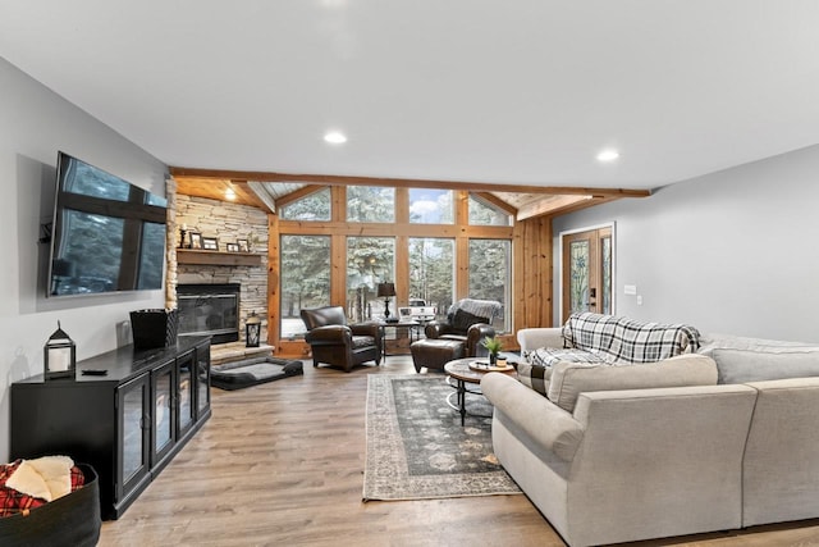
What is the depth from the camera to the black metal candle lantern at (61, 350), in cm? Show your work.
Edges: (59, 321), (59, 379)
Actual size parallel to the image plane ≈ 32.5 cm
Size in the image = 379 − 321 = 58 px
Focal length ≈ 400 px
Distance = focal length × actual size / size in the image = 400 × 32.5 / 58 = 224.1 cm
